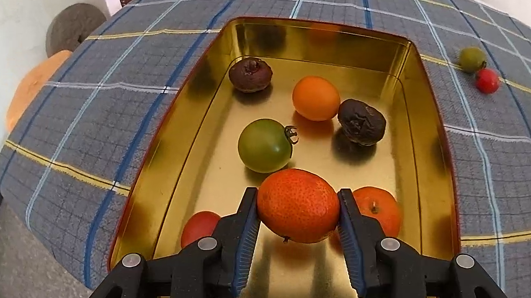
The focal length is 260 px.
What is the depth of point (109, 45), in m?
0.29
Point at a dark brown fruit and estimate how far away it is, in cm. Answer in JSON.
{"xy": [364, 125], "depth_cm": 17.6}
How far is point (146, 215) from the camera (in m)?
0.13
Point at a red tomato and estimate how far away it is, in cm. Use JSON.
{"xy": [201, 225], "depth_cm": 12.6}
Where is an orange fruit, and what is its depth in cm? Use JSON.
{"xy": [299, 206], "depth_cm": 10.1}
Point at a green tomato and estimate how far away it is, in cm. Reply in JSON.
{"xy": [264, 143], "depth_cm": 16.0}
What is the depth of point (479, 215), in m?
0.16
